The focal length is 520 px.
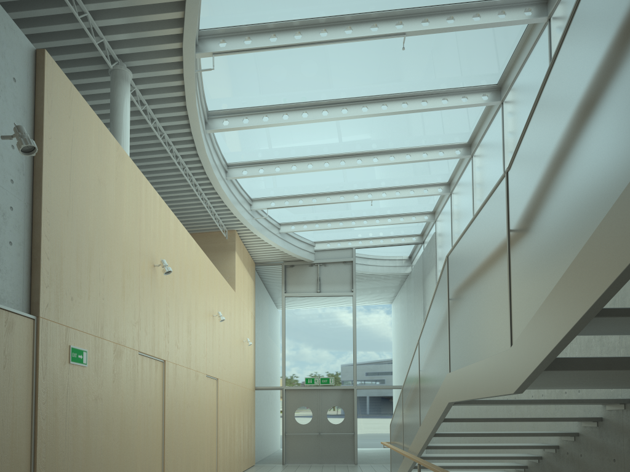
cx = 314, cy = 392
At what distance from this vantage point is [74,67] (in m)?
5.89

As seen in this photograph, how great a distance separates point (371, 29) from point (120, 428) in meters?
5.58

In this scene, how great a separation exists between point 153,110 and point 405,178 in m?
5.60

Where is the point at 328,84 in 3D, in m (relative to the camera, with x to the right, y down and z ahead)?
(0.19, -4.36, 7.39)

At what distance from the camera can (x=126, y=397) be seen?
18.0 ft

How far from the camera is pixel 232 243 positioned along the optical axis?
11784 millimetres

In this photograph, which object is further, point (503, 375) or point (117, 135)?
point (117, 135)

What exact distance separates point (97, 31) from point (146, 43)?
50 cm

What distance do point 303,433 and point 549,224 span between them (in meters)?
12.4

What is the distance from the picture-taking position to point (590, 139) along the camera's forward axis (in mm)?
1972

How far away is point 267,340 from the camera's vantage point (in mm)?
14648

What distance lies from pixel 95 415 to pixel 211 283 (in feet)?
16.7

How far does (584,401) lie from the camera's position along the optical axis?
4443mm

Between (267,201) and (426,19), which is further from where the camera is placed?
(267,201)

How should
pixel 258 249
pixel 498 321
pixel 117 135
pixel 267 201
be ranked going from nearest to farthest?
pixel 498 321, pixel 117 135, pixel 267 201, pixel 258 249

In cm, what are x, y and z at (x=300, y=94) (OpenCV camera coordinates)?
(-21, -432, 759)

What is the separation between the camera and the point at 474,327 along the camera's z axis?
3.60 meters

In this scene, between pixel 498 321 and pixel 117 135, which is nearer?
pixel 498 321

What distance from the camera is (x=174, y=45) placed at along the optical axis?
566cm

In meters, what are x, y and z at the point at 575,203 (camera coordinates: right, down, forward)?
(1.04, -0.76, 2.10)

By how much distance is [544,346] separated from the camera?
2.37 metres

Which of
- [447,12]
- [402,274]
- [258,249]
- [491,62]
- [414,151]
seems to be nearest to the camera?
[447,12]

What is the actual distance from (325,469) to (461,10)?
9.49 m
